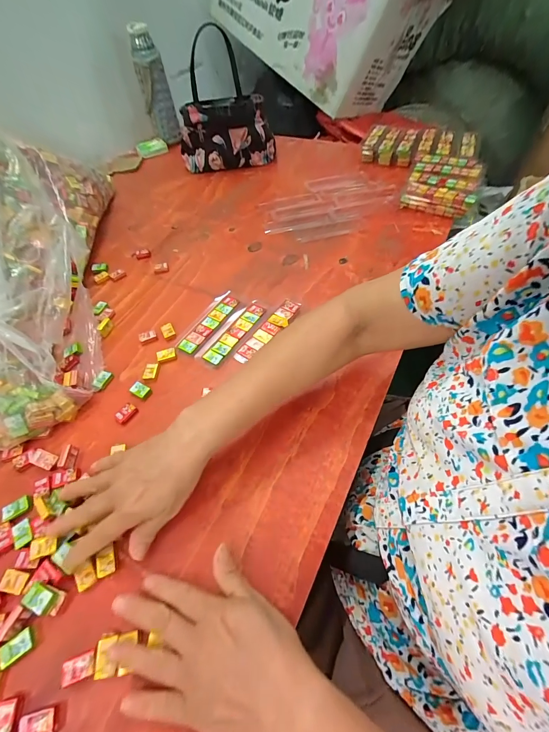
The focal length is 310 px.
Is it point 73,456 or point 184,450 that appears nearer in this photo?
point 184,450

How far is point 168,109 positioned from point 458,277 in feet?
3.095

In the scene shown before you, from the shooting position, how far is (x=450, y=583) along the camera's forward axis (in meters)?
0.198

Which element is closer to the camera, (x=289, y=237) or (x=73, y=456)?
(x=73, y=456)

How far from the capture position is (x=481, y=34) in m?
0.903

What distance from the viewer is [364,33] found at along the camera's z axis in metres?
0.698

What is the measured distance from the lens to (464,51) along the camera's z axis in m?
0.928

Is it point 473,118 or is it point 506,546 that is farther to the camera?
point 473,118

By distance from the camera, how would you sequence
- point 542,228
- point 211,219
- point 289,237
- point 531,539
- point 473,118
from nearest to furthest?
point 531,539 < point 542,228 < point 289,237 < point 211,219 < point 473,118

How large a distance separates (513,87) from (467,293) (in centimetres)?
132.6

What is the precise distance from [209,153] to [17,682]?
893 mm

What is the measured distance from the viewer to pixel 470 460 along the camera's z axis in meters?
0.213

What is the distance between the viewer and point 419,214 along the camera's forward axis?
576mm

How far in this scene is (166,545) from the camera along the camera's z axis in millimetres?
303

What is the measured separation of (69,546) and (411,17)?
1252mm

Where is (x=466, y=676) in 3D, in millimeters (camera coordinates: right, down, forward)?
(113, 183, 181)

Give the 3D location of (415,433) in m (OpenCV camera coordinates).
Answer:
(0.125, 0.059, 0.271)

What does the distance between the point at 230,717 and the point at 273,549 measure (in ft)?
0.364

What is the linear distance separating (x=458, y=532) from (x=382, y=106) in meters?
1.259

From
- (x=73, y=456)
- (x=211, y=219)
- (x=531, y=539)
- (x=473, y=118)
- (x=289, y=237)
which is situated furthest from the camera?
(x=473, y=118)

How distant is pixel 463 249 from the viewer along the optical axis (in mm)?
224

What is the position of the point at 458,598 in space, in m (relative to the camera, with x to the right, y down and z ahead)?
(0.114, 0.144, 0.190)

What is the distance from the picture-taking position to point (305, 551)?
29.2 cm
